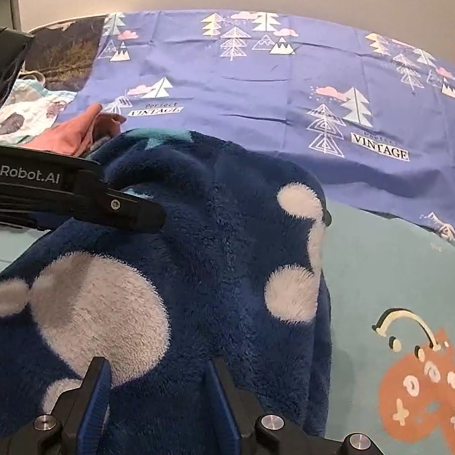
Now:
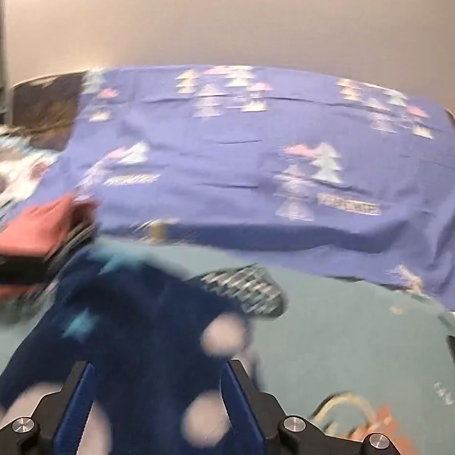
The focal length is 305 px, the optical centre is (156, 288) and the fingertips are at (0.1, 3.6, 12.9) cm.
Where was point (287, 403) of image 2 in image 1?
[348, 312]
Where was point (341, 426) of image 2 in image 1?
[405, 343]
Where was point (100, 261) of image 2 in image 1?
[140, 138]
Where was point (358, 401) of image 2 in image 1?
[417, 319]
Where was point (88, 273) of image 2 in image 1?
[128, 153]
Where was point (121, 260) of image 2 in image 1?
[163, 135]
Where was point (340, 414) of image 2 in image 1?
[402, 330]
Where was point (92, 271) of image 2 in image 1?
[132, 150]
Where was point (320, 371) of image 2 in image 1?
[374, 288]
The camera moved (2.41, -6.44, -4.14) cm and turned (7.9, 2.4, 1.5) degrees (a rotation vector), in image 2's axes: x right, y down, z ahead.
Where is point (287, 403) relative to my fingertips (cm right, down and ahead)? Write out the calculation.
Match in image 1: (348, 312)
Lens distortion: too large to triangulate
Depth ≈ 25.7 cm
Right of the camera ≈ 12.5 cm
Down from the camera ≈ 11.0 cm
From the fingertips = (right, down, depth) - fingertips = (12.5, 11.0, 25.7) - (0.1, 3.6, 12.9) = (12.4, 7.4, 12.8) cm
Between the fingers? no
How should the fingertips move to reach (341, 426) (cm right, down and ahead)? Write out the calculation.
Match in image 1: (405, 343)
Lens distortion: too large to triangulate
Depth ≈ 22.7 cm
Right of the camera ≈ 17.5 cm
Down from the camera ≈ 13.0 cm
From the fingertips = (right, down, depth) - fingertips = (17.5, 13.0, 22.7) - (0.1, 3.6, 12.9) = (17.4, 9.4, 9.8) cm
Between the fingers? no
